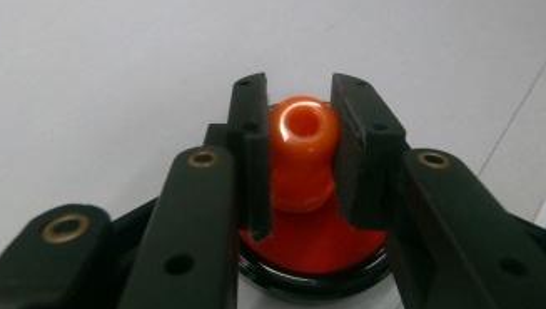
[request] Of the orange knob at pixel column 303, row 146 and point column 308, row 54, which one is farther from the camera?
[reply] point column 308, row 54
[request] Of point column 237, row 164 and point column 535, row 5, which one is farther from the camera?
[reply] point column 535, row 5
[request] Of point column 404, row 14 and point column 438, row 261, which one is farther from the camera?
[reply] point column 404, row 14
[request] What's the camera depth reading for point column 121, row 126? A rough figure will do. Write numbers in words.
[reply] six inches
